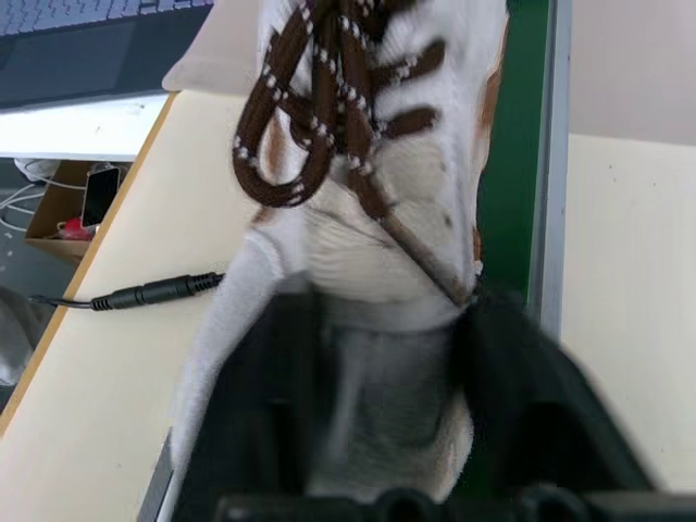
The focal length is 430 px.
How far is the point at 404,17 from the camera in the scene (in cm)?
7.5

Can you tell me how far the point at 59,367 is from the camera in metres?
0.209

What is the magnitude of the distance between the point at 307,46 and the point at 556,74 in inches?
4.97

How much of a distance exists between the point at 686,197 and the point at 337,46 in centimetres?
21.0

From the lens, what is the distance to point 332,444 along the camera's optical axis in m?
0.082

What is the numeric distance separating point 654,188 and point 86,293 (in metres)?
0.292

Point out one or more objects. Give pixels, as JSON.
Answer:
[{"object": "shoe", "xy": [365, 185]}]

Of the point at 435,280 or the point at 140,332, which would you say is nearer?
the point at 435,280

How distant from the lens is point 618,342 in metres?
0.177

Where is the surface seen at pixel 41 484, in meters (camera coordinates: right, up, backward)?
(-0.131, -0.097, -0.185)

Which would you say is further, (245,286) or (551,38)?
(551,38)

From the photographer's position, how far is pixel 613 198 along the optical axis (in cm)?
20.7

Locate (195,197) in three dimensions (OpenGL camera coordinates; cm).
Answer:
(-8.6, 3.7, -24.6)

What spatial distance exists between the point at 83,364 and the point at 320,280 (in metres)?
0.180

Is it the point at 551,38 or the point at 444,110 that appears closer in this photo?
the point at 444,110

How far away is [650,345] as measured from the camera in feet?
0.576

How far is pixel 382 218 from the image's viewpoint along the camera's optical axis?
2.97 inches

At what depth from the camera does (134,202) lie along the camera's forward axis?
0.249m
